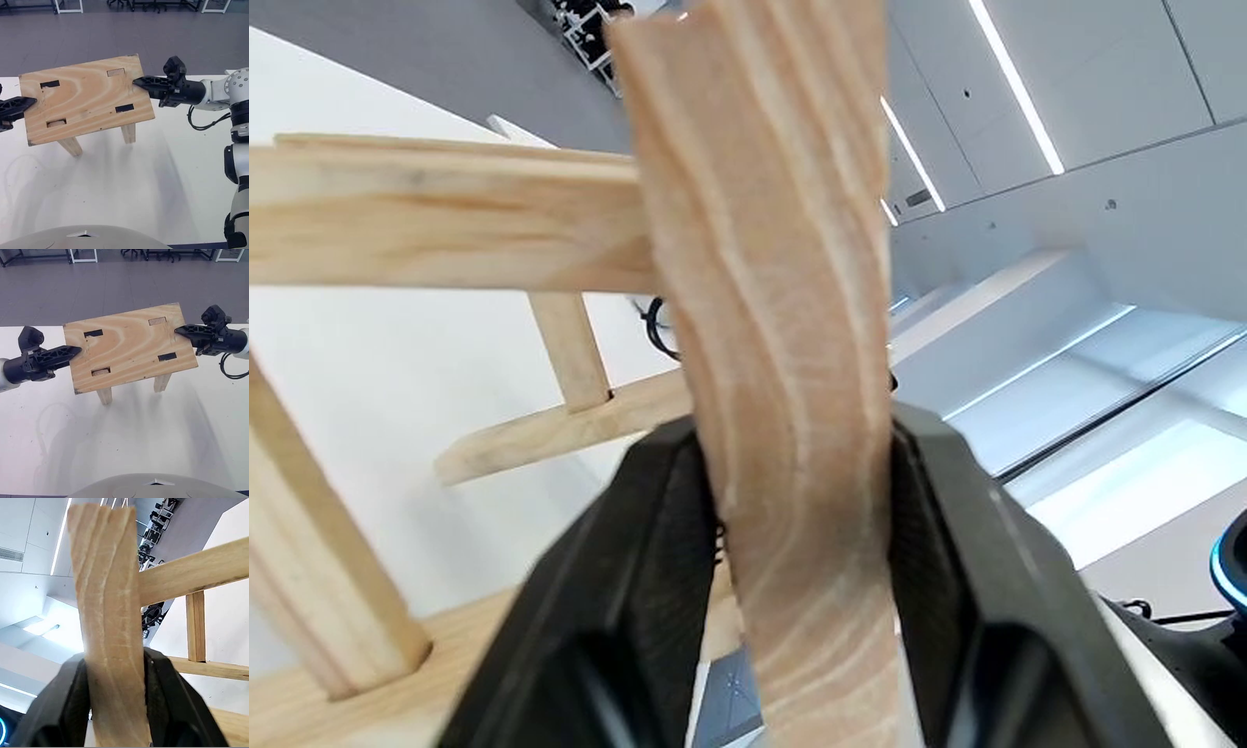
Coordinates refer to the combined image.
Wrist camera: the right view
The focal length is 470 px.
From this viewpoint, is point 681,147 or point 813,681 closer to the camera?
point 681,147

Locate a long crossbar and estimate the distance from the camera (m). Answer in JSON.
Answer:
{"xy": [438, 210], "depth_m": 0.083}

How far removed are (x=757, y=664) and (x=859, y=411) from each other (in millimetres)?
55

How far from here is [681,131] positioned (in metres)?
0.062

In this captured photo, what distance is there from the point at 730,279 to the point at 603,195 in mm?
38

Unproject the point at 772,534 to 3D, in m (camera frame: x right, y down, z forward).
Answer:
(0.000, 0.022, 0.077)

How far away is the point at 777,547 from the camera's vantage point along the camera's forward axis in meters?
0.079

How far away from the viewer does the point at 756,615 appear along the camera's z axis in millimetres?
84

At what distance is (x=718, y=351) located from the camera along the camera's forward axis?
67mm

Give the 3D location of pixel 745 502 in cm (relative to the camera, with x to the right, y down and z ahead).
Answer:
(-0.4, 1.7, 7.5)

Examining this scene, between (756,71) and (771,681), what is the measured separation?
102 millimetres

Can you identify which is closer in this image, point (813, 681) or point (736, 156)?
point (736, 156)

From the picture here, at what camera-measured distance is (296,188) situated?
78 mm

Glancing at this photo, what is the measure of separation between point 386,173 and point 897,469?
0.319ft

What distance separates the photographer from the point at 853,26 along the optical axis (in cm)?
6.0

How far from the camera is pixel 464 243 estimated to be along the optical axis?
86 millimetres

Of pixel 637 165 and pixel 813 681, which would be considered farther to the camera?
pixel 813 681

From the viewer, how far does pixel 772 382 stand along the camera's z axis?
2.70 inches
